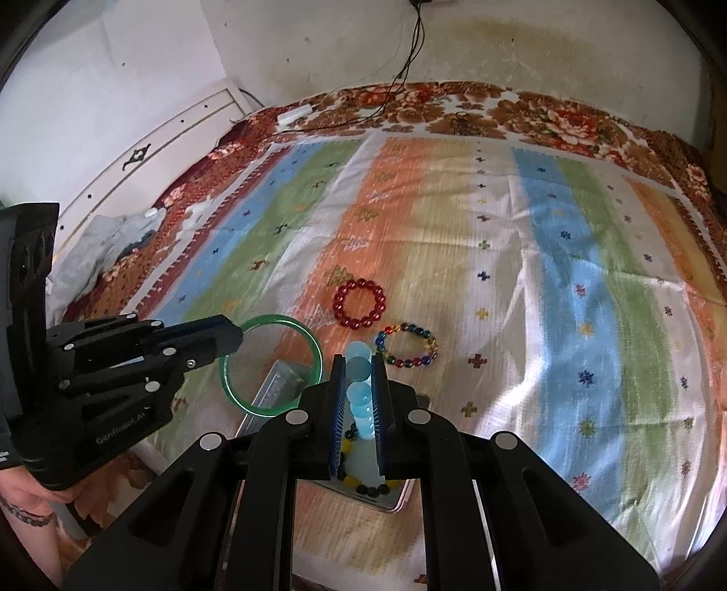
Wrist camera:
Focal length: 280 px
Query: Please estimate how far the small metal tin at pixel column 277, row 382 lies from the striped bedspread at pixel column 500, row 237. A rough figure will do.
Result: 0.35 m
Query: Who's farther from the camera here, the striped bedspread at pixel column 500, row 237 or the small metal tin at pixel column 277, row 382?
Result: the striped bedspread
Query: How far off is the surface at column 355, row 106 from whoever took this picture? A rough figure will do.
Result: 0.83 m
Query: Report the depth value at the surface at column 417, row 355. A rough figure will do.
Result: 0.29 m
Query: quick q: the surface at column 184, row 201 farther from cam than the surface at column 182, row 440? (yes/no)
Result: yes
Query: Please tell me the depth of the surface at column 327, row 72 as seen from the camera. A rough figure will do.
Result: 0.84 m
